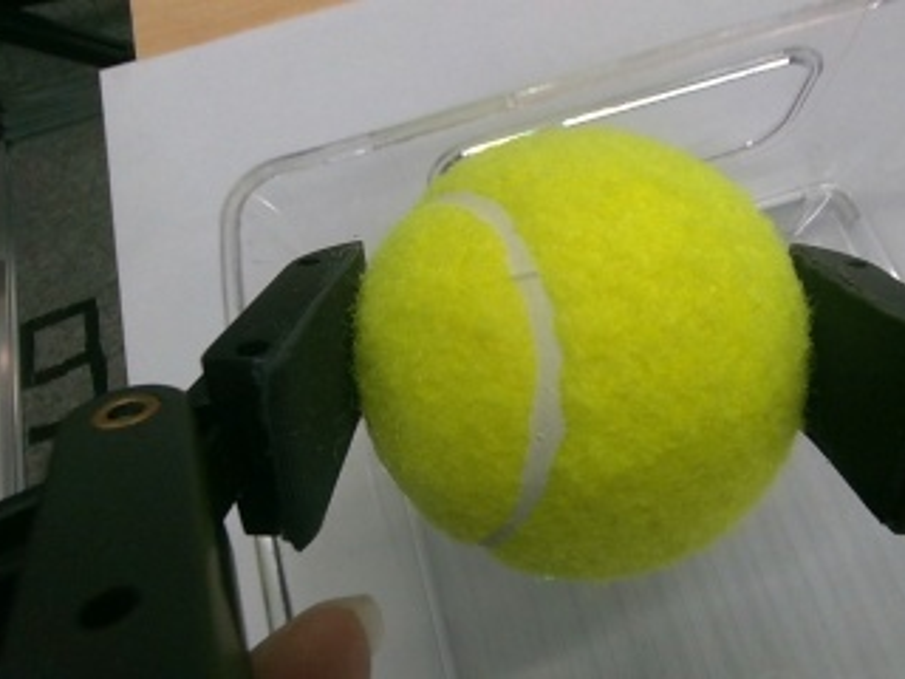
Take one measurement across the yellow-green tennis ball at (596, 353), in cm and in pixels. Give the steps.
True size ≈ 6.9 cm
Opposite edges: (357, 353), (807, 353)
Size in the image = 807 - 357 = 450 px
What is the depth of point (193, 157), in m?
0.212
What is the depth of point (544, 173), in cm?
8.8
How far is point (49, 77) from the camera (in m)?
1.116
